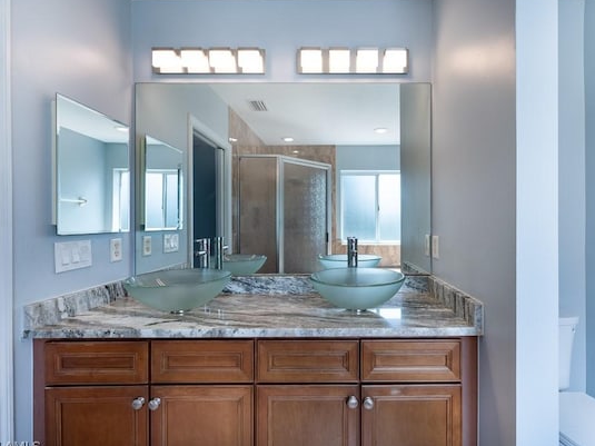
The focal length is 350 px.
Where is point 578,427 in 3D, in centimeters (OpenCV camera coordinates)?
(110, 80, 128)

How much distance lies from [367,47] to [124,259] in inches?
67.5

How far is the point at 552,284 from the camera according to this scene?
1009mm

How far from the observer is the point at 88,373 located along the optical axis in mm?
1369

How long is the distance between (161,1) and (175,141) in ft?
2.42

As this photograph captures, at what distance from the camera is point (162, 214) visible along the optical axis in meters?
1.98

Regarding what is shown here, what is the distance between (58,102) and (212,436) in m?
1.44

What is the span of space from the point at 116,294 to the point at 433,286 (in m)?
1.61

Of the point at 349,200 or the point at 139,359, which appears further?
the point at 349,200

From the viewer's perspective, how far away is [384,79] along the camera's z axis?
1.86 m

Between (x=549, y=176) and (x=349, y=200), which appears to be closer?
(x=549, y=176)

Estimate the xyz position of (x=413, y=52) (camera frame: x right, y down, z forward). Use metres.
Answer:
(0.63, -0.92, 1.84)

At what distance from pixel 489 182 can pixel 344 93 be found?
1.00m

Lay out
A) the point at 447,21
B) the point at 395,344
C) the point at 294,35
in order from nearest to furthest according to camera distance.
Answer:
the point at 395,344 < the point at 447,21 < the point at 294,35

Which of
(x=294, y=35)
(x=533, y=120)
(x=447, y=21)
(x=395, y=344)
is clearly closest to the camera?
(x=533, y=120)

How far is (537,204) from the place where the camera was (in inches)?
39.7

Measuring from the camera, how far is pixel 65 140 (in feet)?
4.89

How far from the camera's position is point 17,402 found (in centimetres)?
135

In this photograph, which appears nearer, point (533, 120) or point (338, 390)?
point (533, 120)

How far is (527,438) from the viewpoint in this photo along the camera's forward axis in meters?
1.03

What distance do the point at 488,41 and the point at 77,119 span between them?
1.66 meters

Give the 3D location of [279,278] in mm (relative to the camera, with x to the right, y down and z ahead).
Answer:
(-94, 311, 1951)

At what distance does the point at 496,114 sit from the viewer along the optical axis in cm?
112
